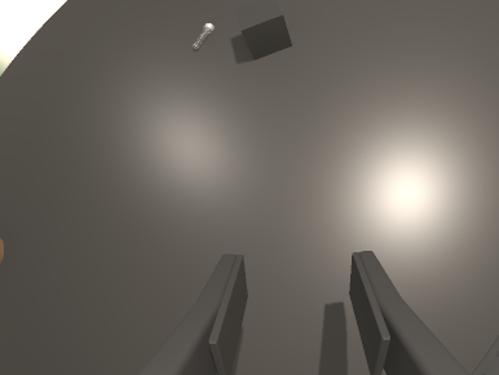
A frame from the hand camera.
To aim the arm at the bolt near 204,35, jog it 8.1 cm to the left and 12.0 cm up.
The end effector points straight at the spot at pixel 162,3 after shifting 16.1 cm to the left and 18.3 cm up.
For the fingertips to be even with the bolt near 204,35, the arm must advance 16.4 cm.
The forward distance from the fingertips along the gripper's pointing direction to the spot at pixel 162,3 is 23.9 cm.
